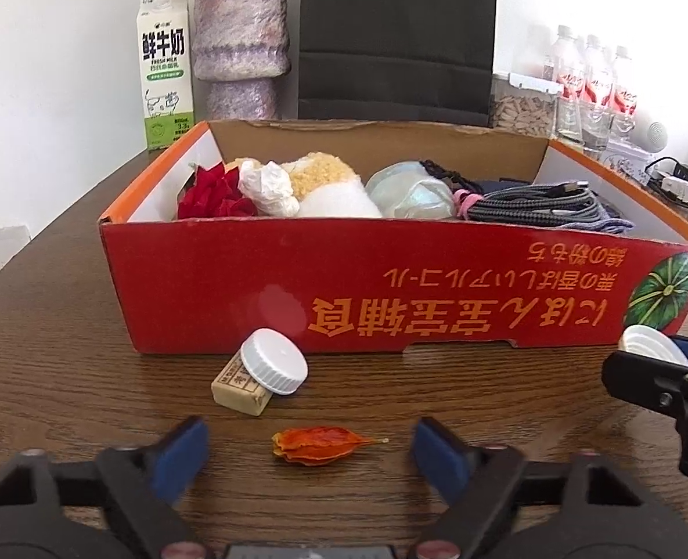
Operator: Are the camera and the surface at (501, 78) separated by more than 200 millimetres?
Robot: yes
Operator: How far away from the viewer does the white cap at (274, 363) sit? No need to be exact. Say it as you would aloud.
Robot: one hundred sixty-seven millimetres
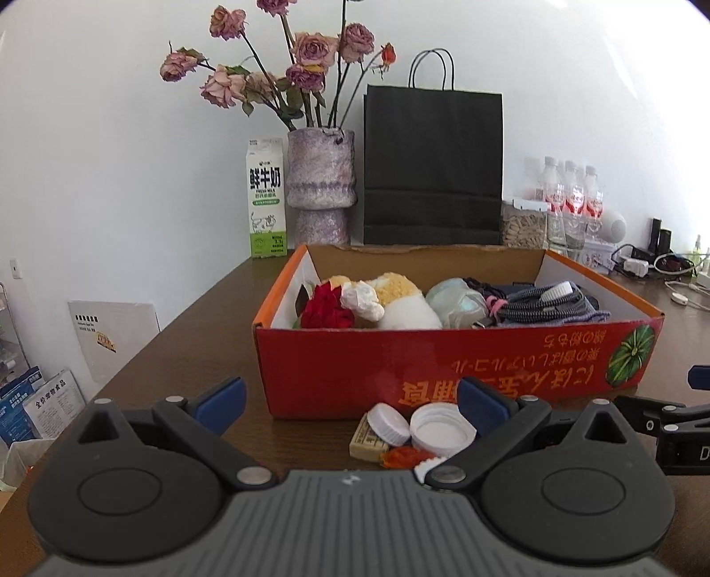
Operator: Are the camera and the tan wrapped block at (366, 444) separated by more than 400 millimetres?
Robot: no
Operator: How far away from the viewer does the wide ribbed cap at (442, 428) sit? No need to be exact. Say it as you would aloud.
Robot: one hundred eighty-three millimetres
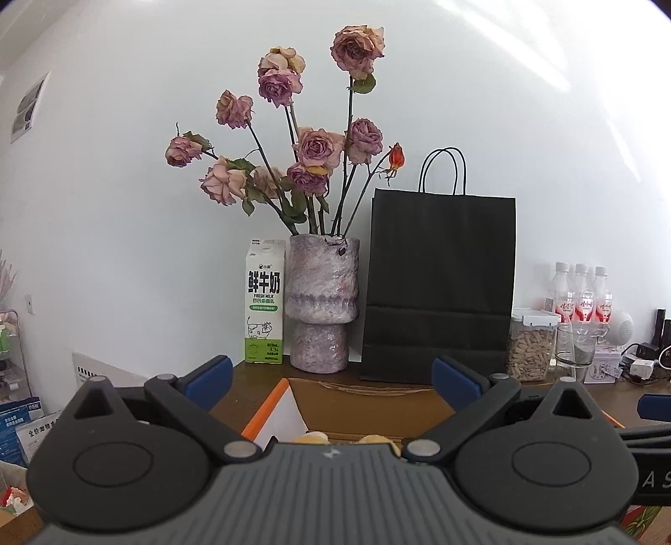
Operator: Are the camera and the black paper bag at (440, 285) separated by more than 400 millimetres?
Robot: yes
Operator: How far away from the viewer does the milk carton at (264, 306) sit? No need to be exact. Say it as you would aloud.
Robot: five hundred sixty-three millimetres
